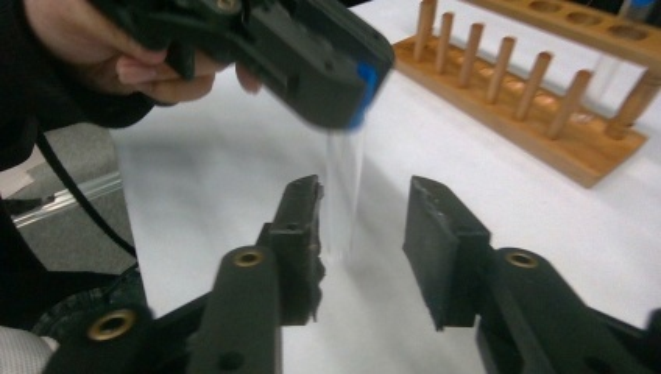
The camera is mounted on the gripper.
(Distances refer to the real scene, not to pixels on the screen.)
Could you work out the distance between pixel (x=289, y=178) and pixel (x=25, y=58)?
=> 172 mm
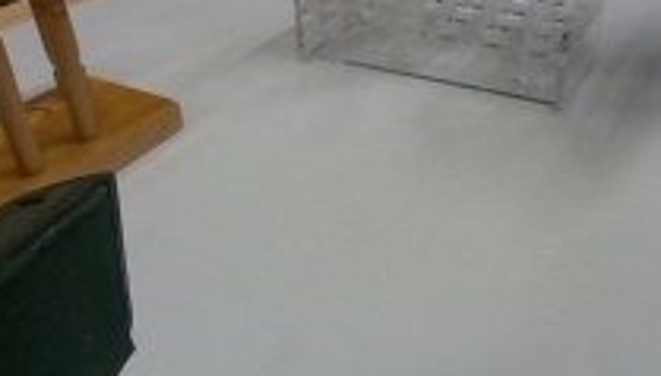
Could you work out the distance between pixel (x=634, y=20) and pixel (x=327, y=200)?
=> 264 mm
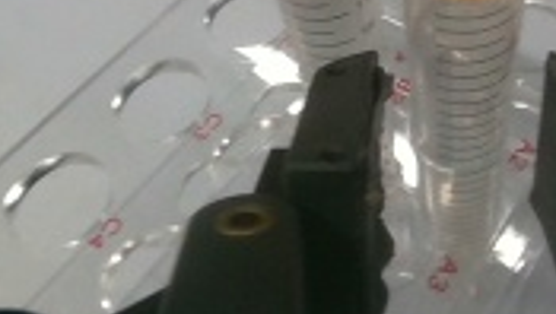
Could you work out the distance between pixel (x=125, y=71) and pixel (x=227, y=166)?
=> 30 mm
